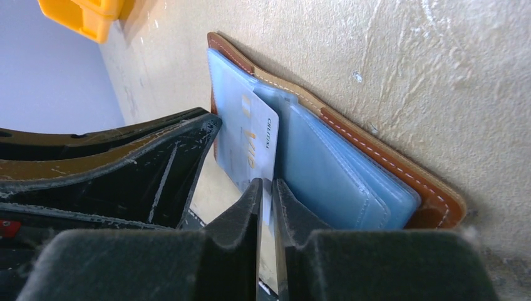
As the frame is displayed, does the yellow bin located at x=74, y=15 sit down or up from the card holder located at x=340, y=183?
up
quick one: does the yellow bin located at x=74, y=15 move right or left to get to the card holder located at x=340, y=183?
right
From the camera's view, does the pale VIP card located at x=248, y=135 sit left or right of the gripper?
left
